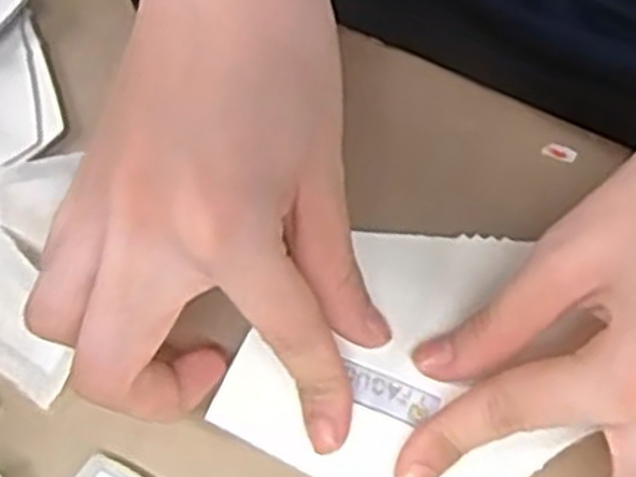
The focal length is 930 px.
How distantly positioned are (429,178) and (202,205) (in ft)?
0.353

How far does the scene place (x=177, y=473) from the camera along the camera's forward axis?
27.3 centimetres

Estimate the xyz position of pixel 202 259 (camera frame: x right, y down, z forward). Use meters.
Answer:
(-0.029, 0.005, 0.238)

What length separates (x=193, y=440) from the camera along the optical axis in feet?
0.907

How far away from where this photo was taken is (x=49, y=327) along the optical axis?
0.827 feet

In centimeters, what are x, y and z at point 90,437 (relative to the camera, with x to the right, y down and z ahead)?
(-6.7, 5.9, 27.7)

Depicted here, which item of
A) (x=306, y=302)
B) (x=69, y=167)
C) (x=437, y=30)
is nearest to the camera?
(x=306, y=302)

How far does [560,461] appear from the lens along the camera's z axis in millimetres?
269

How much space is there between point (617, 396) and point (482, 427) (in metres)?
0.041

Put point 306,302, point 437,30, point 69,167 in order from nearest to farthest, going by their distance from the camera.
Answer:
1. point 306,302
2. point 69,167
3. point 437,30

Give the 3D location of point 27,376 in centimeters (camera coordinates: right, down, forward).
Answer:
(-8.8, 4.2, 28.5)

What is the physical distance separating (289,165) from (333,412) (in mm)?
74

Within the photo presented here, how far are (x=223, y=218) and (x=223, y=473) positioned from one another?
8.5cm

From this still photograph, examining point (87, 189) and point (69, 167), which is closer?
point (87, 189)

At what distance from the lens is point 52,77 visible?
1.078 feet

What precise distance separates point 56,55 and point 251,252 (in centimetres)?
14.1

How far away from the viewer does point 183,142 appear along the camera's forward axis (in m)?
0.237

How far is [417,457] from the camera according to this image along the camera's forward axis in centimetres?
26.2

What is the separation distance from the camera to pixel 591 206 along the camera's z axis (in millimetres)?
254

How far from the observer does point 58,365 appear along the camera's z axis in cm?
28.1

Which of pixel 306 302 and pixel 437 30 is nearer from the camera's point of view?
pixel 306 302

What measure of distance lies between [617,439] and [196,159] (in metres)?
0.130
